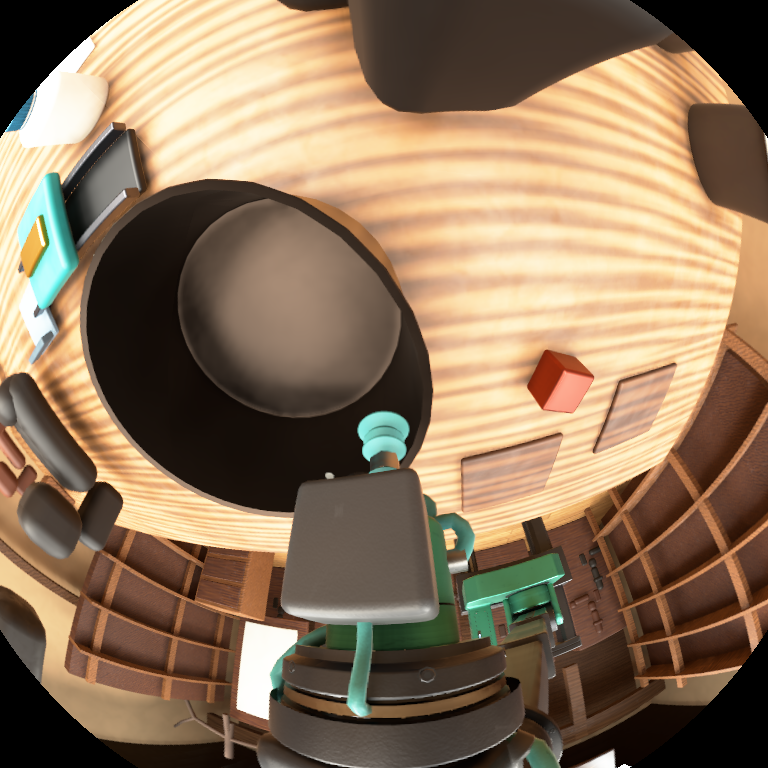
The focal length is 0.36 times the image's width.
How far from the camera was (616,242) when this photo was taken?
209 millimetres

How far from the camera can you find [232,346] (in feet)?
0.904

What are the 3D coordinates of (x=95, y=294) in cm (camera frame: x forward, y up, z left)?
(10.4, 6.0, 19.5)

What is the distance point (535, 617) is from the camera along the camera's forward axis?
39.3cm

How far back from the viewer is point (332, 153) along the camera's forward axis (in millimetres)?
175

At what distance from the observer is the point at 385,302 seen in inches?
10.09

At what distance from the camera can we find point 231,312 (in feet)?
0.828

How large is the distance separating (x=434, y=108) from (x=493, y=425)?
14.36 inches

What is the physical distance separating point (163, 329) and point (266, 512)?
0.716 ft

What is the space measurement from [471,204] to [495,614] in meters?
3.629

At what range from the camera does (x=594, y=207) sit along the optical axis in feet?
0.624

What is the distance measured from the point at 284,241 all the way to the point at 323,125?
0.380 feet

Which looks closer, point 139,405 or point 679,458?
point 139,405

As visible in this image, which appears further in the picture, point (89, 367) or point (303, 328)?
point (303, 328)

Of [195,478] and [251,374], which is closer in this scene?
[195,478]

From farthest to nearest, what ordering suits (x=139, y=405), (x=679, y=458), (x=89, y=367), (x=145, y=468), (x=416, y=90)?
1. (x=679, y=458)
2. (x=145, y=468)
3. (x=139, y=405)
4. (x=89, y=367)
5. (x=416, y=90)

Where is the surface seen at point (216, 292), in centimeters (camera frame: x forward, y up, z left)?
(23.8, 9.5, 17.4)

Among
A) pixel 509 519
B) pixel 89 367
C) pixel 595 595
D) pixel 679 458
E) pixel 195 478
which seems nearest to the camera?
pixel 89 367

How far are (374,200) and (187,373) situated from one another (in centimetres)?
27.4

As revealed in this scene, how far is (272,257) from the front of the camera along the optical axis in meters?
0.224

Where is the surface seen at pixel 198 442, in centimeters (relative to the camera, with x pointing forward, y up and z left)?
(24.3, -6.3, 19.8)

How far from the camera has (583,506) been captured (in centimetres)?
254.1

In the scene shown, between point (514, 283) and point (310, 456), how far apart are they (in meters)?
0.282
